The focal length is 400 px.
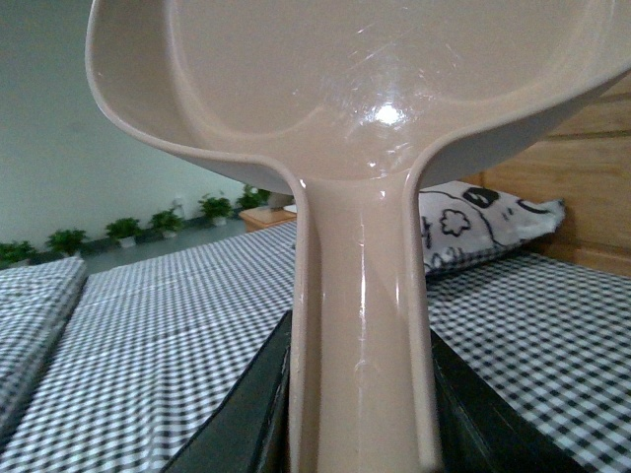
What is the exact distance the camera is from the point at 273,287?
3.161ft

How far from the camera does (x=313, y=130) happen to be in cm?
16.8

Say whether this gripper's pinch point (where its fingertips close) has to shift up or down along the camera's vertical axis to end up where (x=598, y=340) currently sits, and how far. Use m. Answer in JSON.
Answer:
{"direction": "down", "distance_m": 0.122}

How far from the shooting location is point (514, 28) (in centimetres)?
15.6

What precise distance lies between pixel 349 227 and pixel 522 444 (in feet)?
0.19

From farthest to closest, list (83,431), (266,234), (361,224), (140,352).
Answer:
1. (266,234)
2. (140,352)
3. (83,431)
4. (361,224)

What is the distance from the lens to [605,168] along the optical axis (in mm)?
747

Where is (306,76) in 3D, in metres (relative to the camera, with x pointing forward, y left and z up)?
(0.176, 0.004, 0.074)

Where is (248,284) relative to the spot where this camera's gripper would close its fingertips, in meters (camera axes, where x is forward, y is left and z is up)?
(0.910, 0.179, -0.089)

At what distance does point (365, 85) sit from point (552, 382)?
0.51m

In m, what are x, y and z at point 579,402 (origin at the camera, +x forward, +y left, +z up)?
(0.466, -0.316, -0.193)

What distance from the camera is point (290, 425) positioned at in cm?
7.3

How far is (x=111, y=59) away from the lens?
16.8 centimetres

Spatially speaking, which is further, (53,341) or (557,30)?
(53,341)

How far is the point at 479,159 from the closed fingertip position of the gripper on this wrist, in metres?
0.06

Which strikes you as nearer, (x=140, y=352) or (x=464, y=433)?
(x=464, y=433)

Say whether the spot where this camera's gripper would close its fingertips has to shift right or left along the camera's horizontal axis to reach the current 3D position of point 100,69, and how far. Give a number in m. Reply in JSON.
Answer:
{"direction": "left", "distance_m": 0.098}

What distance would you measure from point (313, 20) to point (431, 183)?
0.376 ft

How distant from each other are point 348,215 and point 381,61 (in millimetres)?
98

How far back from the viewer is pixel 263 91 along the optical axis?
181 millimetres

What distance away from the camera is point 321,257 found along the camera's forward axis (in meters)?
0.10

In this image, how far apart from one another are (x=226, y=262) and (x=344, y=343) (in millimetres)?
1174

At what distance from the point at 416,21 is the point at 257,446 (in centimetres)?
17.1

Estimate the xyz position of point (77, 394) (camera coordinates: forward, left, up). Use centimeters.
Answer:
(66.2, 40.4, -26.1)

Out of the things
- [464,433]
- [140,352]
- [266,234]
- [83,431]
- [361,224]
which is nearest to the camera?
[464,433]

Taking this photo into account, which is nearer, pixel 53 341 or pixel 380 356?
pixel 380 356

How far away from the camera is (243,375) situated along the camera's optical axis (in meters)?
0.07
